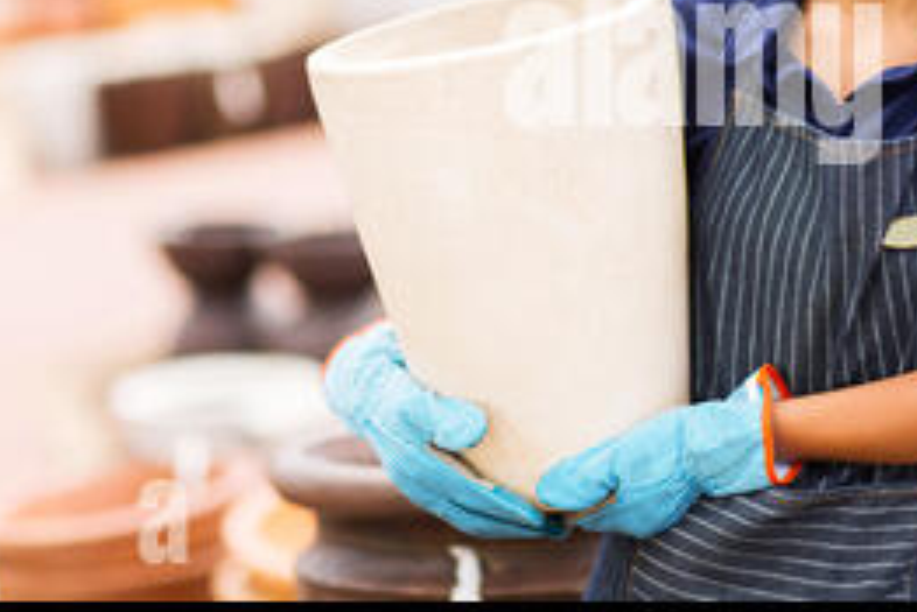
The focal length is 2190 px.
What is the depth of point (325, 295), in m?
3.936
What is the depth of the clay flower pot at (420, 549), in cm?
221.5
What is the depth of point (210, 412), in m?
3.766
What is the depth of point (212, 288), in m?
4.113
